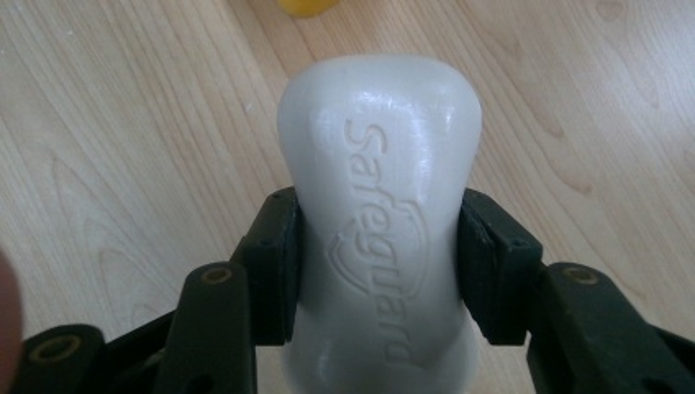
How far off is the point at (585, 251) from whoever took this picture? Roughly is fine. 0.18 metres.
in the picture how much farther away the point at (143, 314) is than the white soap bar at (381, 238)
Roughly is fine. 0.10 metres.
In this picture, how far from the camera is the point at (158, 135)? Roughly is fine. 0.17 metres.
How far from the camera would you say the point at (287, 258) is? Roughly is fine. 0.07 metres.
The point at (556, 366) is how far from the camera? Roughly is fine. 0.06 metres.
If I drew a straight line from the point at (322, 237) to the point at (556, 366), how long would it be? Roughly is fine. 0.05 metres.
